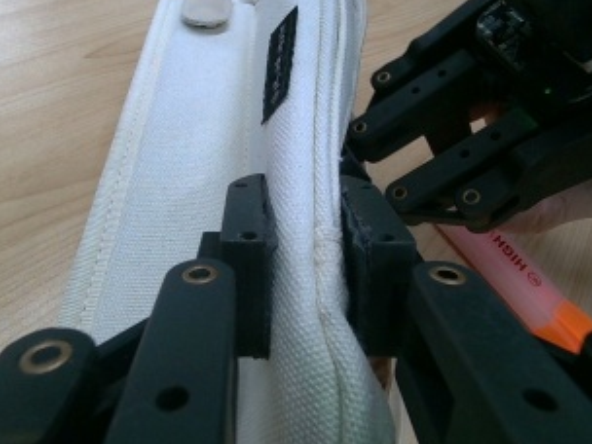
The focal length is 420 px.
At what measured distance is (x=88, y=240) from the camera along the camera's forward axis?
155 mm

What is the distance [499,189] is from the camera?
0.133 metres

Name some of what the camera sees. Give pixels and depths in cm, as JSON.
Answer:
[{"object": "case", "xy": [304, 197], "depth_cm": 10.1}]

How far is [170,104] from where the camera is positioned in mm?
196

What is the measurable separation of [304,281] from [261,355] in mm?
18

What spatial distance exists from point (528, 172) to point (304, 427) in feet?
0.321

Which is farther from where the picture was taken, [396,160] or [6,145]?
[396,160]

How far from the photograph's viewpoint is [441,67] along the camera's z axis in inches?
6.23

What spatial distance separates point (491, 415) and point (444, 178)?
100 mm

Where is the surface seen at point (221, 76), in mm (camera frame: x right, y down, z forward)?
(-38, -72, 208)

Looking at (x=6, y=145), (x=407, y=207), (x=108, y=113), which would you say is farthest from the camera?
(x=108, y=113)

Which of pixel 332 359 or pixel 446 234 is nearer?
pixel 332 359

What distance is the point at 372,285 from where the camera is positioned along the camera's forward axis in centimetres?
8.3

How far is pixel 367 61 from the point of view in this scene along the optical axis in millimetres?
281

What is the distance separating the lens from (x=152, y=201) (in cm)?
16.9

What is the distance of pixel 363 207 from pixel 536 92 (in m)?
0.077

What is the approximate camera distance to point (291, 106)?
119 mm

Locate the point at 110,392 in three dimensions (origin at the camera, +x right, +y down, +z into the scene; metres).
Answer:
(-0.029, 0.026, 0.064)
